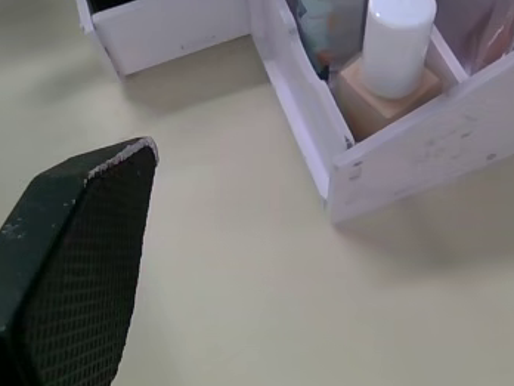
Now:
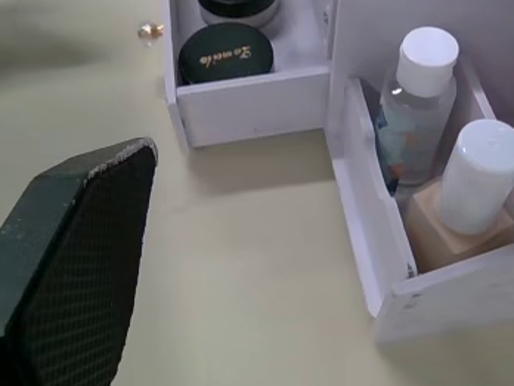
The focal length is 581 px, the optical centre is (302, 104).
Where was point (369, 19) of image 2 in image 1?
out of view
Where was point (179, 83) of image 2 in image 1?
[94, 10]
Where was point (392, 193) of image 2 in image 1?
[323, 78]
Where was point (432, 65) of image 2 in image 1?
out of view
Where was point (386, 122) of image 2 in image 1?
[305, 9]
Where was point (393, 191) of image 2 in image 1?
[325, 78]
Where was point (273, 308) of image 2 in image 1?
[230, 210]
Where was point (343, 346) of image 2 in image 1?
[302, 231]
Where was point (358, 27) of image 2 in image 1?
out of view
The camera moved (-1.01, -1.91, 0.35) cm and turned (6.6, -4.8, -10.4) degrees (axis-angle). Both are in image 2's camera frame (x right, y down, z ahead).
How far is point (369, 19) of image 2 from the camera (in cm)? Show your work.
In image 1: out of view, so can't triangulate
Estimated depth ≈ 28.3 cm
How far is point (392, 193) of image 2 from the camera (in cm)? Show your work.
In image 1: (323, 78)
Lens distortion: small
Corrected for the turn = (323, 78) rotated by (-6.6, 4.8, 10.4) degrees = (370, 153)
Parallax in y = 153 − 193 = -40 px
Pixels from centre = 153 − 104 = 49 px
Depth = (focal length × move down − pixels from centre × move ahead) ÷ parallax = (581 × (-1.91) − 49 × 0.35) ÷ (-40) = (-1109.71 − 17.15) ÷ (-40) = -1126.86 ÷ (-40) = 28.2 cm
